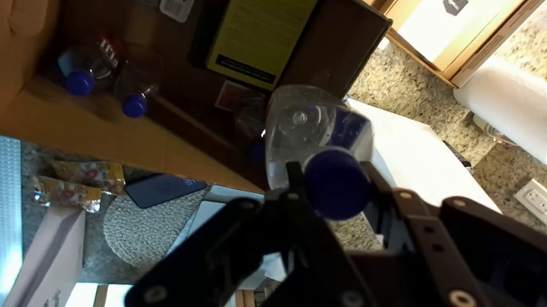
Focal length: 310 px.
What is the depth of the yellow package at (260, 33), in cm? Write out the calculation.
Physical size ≈ 14.1 cm
Opposite edges: (222, 18), (294, 47)
Size in the image = √((294 - 222)² + (47 - 18)²) = 78 px
Depth = focal length · physical size / size in the image = 310 · 14.1 / 78 = 56.0 cm
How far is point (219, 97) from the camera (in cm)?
65.2
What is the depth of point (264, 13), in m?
0.545
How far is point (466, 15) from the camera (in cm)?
65.1
